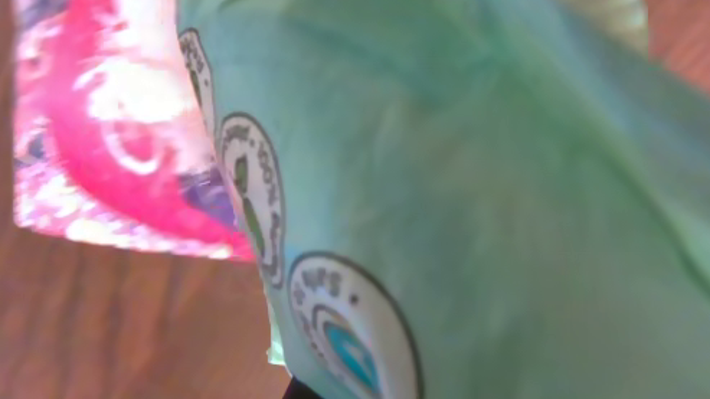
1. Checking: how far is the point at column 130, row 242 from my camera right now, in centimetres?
15.3 cm.
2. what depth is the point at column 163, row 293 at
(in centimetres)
21.2 cm.
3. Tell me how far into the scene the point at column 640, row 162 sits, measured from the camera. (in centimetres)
16.2 cm.
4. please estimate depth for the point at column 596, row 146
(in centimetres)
15.9 cm.
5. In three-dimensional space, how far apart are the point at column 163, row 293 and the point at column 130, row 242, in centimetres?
6.7 cm.
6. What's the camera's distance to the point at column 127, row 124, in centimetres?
13.9 cm.
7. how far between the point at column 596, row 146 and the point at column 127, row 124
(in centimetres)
15.3 cm.
